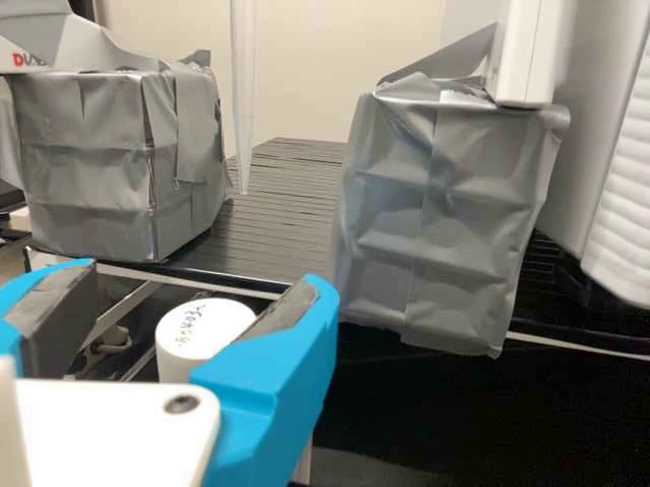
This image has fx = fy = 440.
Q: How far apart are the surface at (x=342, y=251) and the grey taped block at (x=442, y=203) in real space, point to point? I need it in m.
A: 0.05
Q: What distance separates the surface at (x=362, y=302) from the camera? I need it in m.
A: 0.23
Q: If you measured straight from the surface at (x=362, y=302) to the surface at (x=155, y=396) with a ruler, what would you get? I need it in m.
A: 0.17
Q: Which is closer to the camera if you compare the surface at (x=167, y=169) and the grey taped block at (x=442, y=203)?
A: grey taped block at (x=442, y=203)
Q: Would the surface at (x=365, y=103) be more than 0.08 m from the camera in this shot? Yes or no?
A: Yes.
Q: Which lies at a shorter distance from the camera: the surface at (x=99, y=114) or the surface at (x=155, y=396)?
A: surface at (x=155, y=396)
